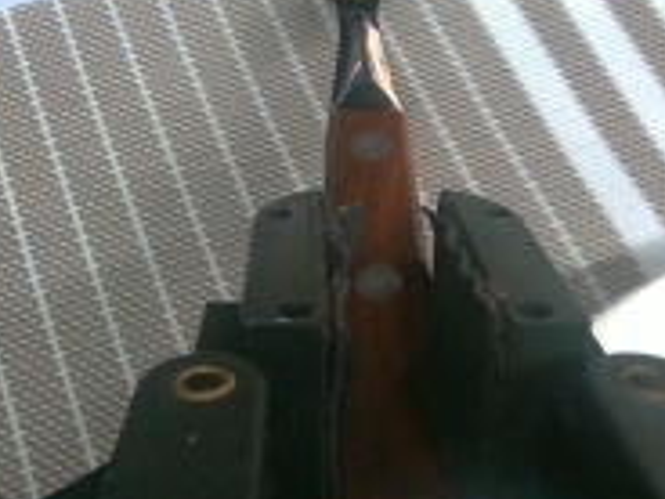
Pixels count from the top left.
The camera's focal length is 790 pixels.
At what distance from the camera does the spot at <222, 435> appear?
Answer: about 2.6in
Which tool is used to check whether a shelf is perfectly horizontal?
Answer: A spirit level.
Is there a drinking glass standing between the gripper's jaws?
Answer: No, there is no drinking glass between the jaws.
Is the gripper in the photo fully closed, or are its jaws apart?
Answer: The gripper is not fully closed, as its two jaws are apart with a gap between them.
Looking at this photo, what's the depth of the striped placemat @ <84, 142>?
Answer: about 7.3in
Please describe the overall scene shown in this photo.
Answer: Two dark gripper jaws extend from the bottom of the view, with a brown wooden handle bearing two round metal rivets between them. A metal part continues from the far end of the handle. Beneath them lies a woven surface with pale stripes, and a white area is partly visible at the right edge.
